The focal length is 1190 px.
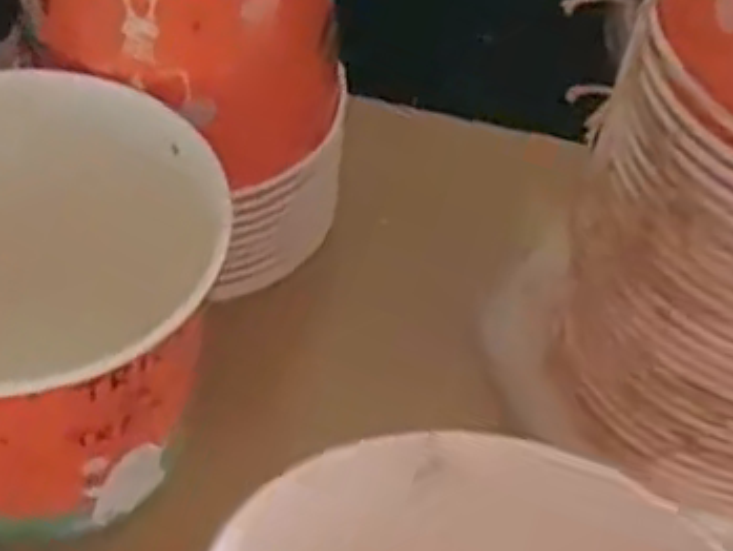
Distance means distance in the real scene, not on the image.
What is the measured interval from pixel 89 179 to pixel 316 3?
12.3 centimetres

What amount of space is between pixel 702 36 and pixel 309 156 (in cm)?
21.1

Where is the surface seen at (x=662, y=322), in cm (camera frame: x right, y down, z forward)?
(11.2, 1.8, 45.6)

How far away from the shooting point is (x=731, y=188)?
0.402 metres

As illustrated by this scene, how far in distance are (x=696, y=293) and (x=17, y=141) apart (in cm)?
26.2

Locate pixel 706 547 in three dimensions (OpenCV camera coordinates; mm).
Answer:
(102, 81, 365)

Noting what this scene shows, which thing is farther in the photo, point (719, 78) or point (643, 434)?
point (643, 434)

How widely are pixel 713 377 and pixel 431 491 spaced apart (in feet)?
0.455

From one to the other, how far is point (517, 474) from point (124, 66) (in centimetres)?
23.1

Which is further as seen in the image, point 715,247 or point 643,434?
point 643,434

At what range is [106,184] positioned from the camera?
1.548 feet

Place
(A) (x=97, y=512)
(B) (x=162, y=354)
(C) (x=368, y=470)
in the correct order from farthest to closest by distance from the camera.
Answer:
1. (A) (x=97, y=512)
2. (B) (x=162, y=354)
3. (C) (x=368, y=470)

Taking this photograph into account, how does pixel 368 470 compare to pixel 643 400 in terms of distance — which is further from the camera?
pixel 643 400

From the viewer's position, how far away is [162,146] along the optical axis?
1.577 ft

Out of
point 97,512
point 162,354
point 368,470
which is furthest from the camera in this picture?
point 97,512

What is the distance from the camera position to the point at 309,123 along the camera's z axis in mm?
545

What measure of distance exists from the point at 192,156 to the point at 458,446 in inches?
6.85

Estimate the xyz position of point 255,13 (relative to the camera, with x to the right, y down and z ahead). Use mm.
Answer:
(-46, -107, 482)

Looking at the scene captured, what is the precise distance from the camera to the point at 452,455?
15.25 inches

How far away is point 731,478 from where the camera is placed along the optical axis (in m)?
0.481

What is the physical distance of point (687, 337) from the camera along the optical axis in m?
0.452

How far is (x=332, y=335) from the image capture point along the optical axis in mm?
634

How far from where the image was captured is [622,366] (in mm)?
484
